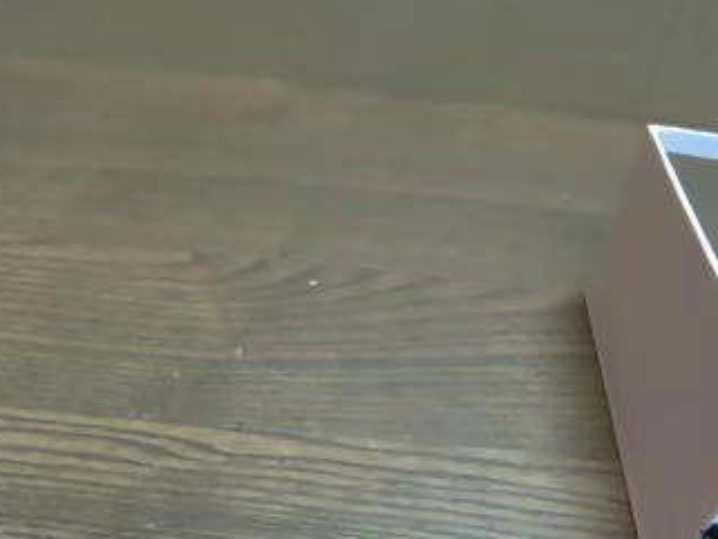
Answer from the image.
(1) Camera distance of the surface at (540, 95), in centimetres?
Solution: Looks like 61.0 centimetres.
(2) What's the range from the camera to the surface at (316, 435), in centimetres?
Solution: Maybe 30.7 centimetres.
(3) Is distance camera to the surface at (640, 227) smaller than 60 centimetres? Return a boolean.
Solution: true
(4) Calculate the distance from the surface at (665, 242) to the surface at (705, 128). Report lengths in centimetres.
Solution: That's roughly 37.6 centimetres.
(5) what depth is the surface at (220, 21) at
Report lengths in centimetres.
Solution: Close to 58.7 centimetres.
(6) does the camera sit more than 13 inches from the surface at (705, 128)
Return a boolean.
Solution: true
